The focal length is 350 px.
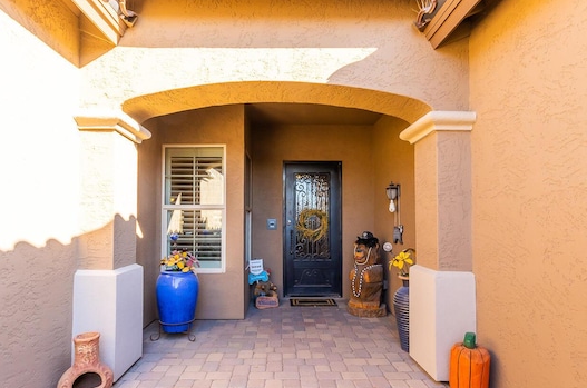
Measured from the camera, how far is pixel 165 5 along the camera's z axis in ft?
9.85

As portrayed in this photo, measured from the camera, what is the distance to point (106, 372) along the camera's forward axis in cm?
259

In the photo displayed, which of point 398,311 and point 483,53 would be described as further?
point 398,311

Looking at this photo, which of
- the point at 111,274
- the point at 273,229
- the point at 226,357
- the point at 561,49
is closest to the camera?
the point at 561,49

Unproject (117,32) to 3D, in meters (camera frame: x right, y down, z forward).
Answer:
(-1.50, -1.37, 2.92)

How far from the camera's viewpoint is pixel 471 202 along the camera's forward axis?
119 inches

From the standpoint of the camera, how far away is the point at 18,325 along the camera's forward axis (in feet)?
7.27

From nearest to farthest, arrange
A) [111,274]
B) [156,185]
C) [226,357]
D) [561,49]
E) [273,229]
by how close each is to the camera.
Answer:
[561,49], [111,274], [226,357], [156,185], [273,229]

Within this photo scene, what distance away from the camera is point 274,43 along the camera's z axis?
3.01 metres

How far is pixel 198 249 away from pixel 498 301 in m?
3.57

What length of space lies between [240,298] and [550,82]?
4.04 meters

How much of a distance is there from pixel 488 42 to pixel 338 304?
4.13m

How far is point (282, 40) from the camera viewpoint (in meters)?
3.02

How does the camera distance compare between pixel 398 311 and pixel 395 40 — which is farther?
pixel 398 311

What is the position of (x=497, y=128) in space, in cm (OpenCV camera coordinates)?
(157, -50, 271)

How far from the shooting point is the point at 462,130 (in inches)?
120

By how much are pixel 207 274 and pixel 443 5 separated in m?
4.01

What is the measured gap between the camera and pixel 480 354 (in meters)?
2.63

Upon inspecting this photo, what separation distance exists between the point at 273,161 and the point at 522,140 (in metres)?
4.04

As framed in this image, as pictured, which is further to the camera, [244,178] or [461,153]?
[244,178]

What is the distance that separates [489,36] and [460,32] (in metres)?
0.28

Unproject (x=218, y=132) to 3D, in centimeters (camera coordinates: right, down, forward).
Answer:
(-105, -85, 481)

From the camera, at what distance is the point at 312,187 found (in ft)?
20.0
